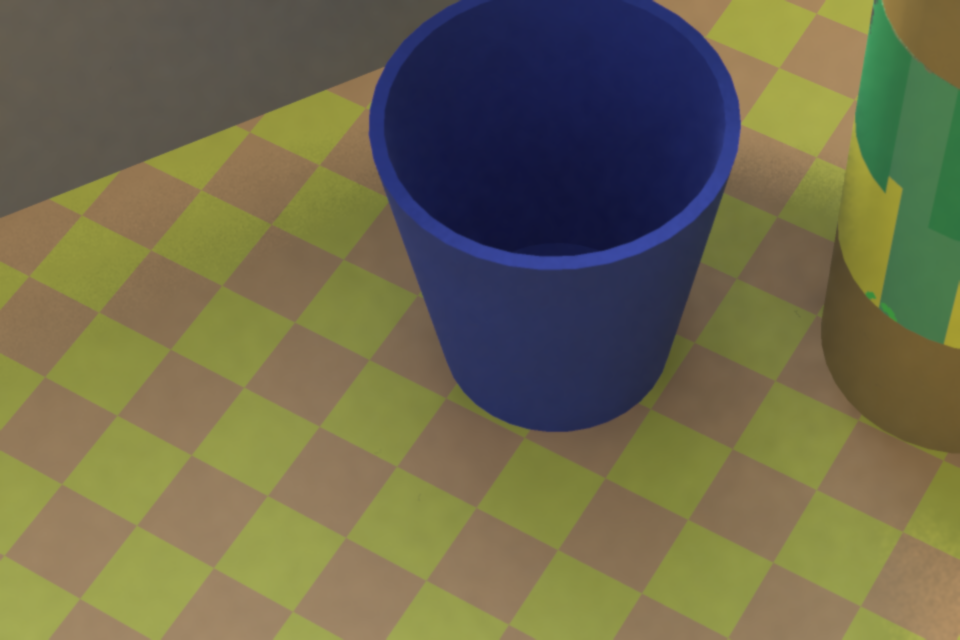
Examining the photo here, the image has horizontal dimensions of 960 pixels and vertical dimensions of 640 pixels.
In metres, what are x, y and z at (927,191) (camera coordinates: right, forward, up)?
(0.083, 0.417, 0.024)

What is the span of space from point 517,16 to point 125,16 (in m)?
0.092

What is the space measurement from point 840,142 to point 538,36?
0.324 feet

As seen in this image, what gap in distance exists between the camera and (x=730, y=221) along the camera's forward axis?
0.519m

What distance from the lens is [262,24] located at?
0.517 meters

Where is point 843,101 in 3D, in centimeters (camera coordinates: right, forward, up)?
(8.7, 53.8, 5.2)

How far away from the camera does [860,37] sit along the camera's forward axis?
549mm

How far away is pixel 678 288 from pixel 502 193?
0.062 meters

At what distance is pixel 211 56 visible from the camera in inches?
20.37

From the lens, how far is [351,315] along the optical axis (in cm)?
50.8

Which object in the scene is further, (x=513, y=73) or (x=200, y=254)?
(x=200, y=254)

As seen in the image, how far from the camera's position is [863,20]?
552 millimetres

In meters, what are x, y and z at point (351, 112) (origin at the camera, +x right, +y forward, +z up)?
(-0.031, 0.541, 0.050)

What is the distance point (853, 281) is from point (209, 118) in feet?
0.538

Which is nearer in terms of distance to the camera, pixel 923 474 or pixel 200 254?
pixel 923 474

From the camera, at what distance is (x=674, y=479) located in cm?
48.1

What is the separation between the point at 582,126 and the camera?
19.07 inches

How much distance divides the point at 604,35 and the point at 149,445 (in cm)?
13.3

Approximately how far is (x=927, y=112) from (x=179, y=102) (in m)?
0.195

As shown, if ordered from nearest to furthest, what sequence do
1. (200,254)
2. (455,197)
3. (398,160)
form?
(398,160) → (455,197) → (200,254)

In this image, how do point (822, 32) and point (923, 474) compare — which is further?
point (822, 32)

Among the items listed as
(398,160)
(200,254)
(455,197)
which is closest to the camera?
(398,160)

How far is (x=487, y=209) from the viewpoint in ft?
1.632
